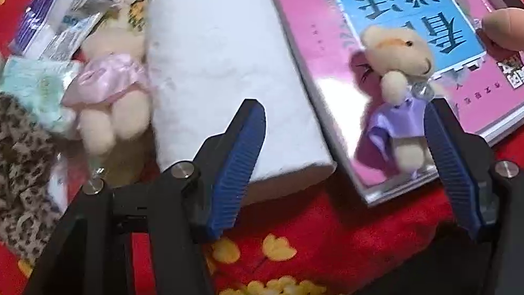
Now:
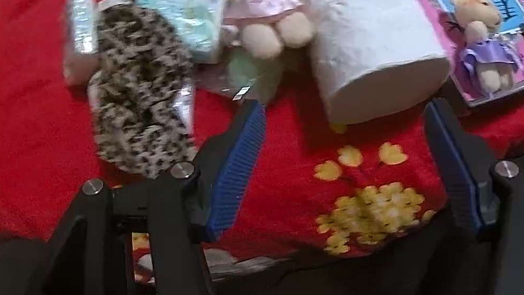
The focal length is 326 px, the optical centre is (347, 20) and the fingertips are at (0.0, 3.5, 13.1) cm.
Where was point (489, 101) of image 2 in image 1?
[394, 194]
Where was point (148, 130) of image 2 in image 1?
[21, 218]
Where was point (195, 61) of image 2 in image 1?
[57, 139]
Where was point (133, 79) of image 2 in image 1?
out of view
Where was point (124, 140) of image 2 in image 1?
[1, 229]
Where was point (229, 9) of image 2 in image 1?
[69, 88]
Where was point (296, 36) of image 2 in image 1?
[127, 127]
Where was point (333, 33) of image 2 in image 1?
[162, 127]
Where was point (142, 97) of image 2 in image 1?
[11, 184]
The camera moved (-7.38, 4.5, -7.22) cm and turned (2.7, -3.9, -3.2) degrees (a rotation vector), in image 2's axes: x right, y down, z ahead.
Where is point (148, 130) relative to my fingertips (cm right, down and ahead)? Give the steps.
In image 1: (21, 218)
Lens distortion: too large to triangulate
Depth ≈ 17.2 cm
Right of the camera ≈ -12.8 cm
Down from the camera ≈ 7.1 cm
Offset = (right, down, depth) - fingertips = (-12.8, 7.1, 17.2) - (0.0, 3.5, 13.1) = (-12.8, 3.6, 4.1) cm
Between the fingers? no
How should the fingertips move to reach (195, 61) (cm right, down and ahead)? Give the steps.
In image 1: (57, 139)
Lens distortion: too large to triangulate
Depth ≈ 22.4 cm
Right of the camera ≈ -11.3 cm
Down from the camera ≈ 3.1 cm
Offset = (right, down, depth) - fingertips = (-11.3, 3.1, 22.4) - (0.0, 3.5, 13.1) = (-11.3, -0.4, 9.3) cm
Between the fingers? no
